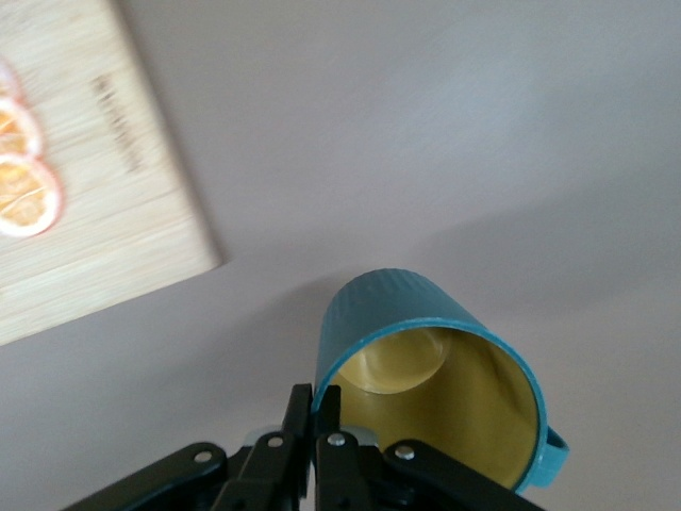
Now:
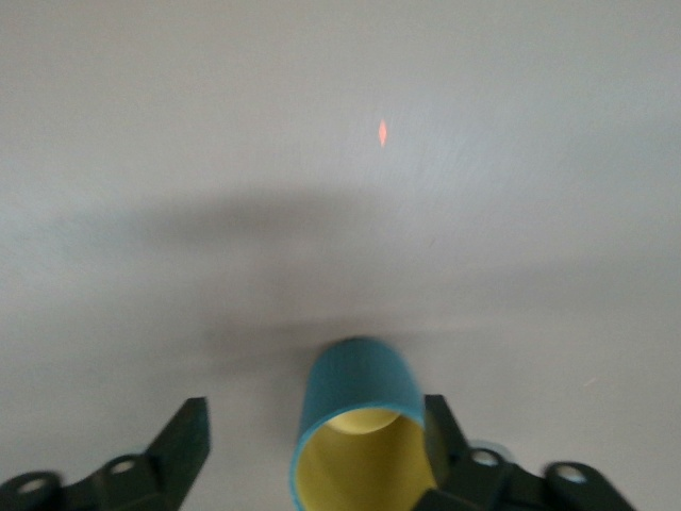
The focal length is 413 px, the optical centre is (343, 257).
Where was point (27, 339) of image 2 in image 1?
[407, 159]
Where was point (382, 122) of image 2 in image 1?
out of view
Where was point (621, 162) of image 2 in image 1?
out of view
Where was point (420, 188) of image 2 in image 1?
out of view
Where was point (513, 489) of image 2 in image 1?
on the gripper
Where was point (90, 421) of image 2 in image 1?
[468, 227]
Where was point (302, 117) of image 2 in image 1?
out of view
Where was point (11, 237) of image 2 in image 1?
[386, 66]
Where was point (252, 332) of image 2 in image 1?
[606, 108]
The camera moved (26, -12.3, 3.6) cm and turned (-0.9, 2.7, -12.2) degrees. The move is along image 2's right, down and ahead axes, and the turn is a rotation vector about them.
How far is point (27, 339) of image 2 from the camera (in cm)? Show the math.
Same point in image 1: (407, 159)
Lens distortion: small
With the camera's turn undone = (407, 159) rotated by (0.9, -2.7, 12.2) degrees = (407, 167)
Parallax in x = 407 − 27 = 380 px
Pixels from centre = 407 − 343 = 64 px
Depth = (focal length × move right − pixels from centre × move ahead) ÷ parallax = (413 × 26 − 64 × 3.6) ÷ 380 = (10738 − 230.4) ÷ 380 = 10507.6 ÷ 380 = 27.7 cm
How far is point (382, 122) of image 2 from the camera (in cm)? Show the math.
Same point in image 1: out of view, so can't triangulate
Depth by eye ≈ 25.2 cm
